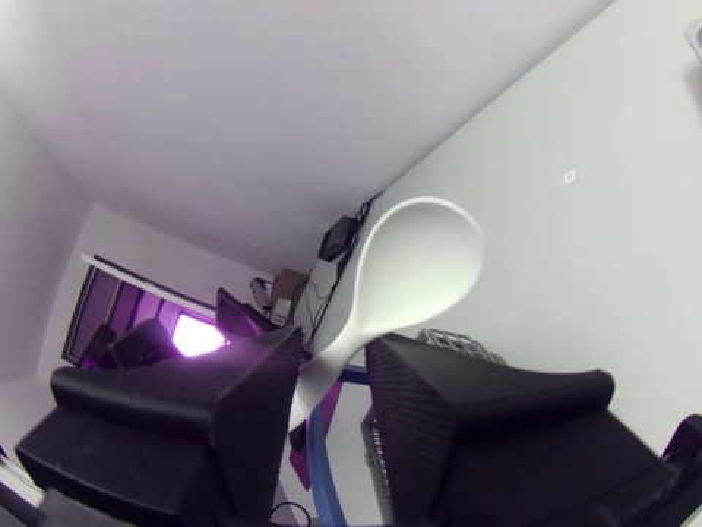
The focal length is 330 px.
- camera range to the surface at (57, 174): 1699 mm.
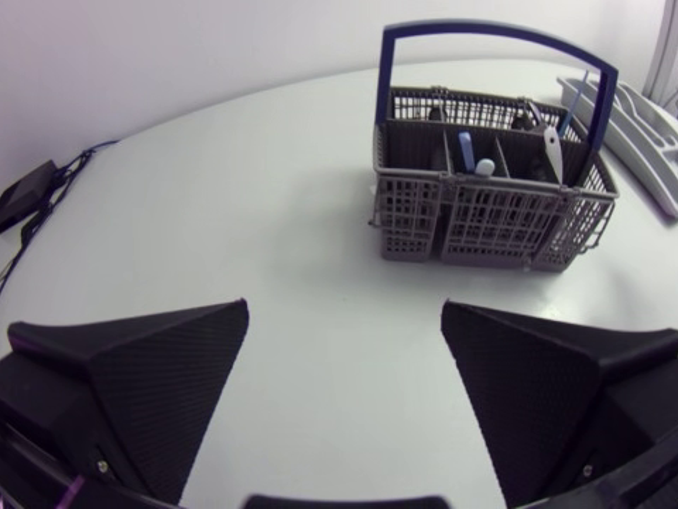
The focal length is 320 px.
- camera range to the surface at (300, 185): 406 mm.
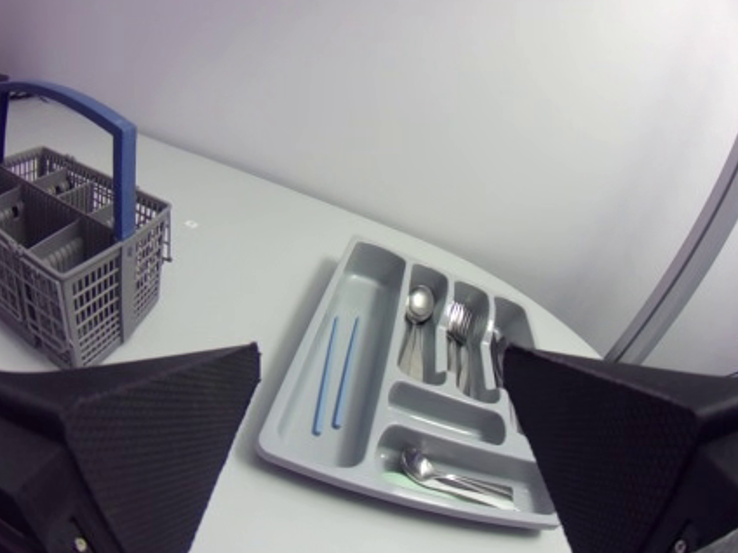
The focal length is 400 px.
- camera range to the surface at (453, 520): 297 mm.
